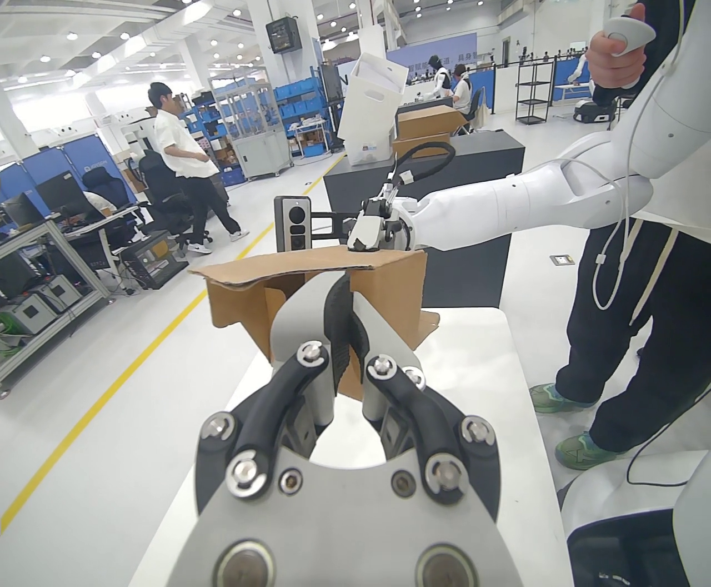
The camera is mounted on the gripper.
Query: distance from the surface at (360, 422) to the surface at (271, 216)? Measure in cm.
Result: 347.3 cm.
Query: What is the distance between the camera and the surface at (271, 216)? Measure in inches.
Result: 139.1 in.
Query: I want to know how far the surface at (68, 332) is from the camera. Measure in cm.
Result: 229.9 cm.
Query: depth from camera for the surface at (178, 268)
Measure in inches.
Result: 109.3 in.
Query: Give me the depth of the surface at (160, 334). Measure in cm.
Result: 196.7 cm.
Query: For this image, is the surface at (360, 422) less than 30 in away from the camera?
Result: Yes.
